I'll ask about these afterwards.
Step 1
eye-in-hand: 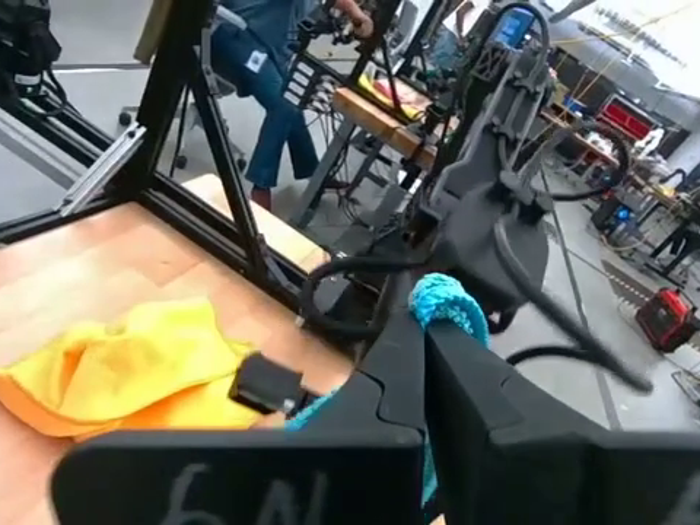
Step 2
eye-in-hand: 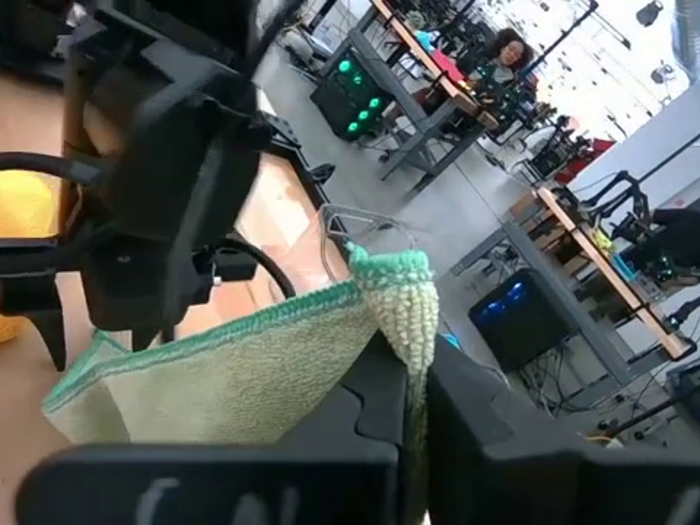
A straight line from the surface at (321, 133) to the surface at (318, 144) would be 18.1 centimetres long.
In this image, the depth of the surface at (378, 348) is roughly 8.5 centimetres.
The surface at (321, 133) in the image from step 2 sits 336.6 centimetres from the camera.
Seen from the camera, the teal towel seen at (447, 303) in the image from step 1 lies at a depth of 10.0 centimetres.
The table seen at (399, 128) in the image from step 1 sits 183.9 centimetres from the camera.
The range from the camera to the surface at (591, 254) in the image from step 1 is 478.7 centimetres.
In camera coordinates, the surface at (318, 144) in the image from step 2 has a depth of 322.2 centimetres.
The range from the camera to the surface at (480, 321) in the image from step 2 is 304.4 centimetres.
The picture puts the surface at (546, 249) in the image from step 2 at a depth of 329.1 centimetres.
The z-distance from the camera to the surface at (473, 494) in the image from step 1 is 6.6 centimetres.
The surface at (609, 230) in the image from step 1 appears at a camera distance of 507.5 centimetres.
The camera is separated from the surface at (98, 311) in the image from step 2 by 23.7 centimetres.
